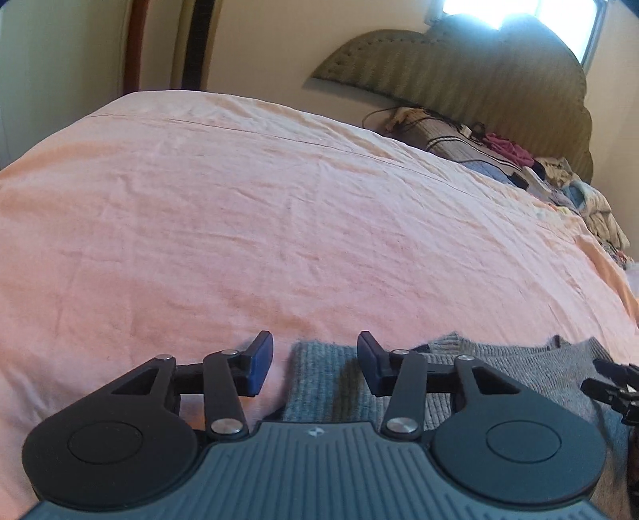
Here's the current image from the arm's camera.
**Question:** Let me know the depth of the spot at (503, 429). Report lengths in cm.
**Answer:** 5.1

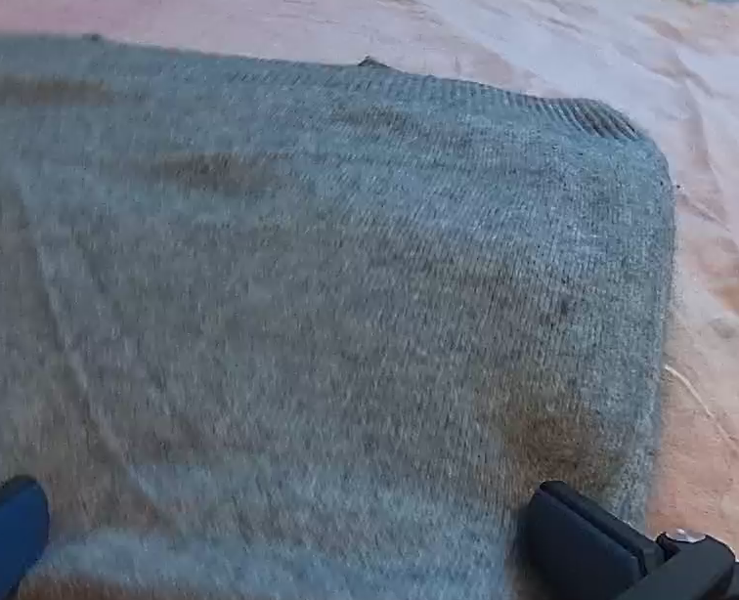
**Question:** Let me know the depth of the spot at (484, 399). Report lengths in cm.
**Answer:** 16.8

